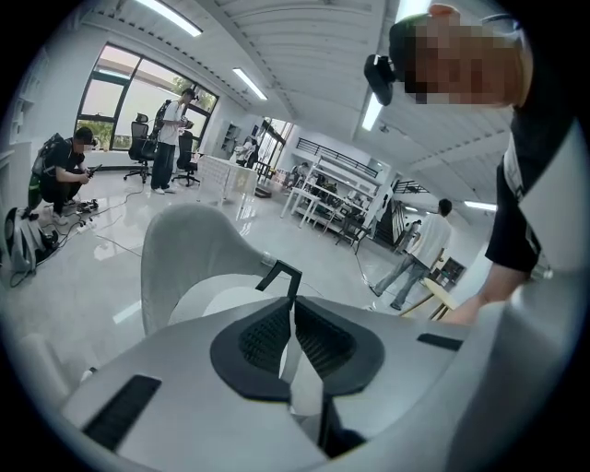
the chair at <184, 244> range from camera:
0.3m
nearer the camera, pixel <372, 287> or pixel <177, 254>:
pixel <177, 254>
depth at pixel <311, 180>:
3.2m
pixel <302, 123> depth estimate:
3.2m
pixel <181, 236>-pixel <227, 109> closer to camera:
pixel <181, 236>
range to pixel <219, 129>:
2.9m
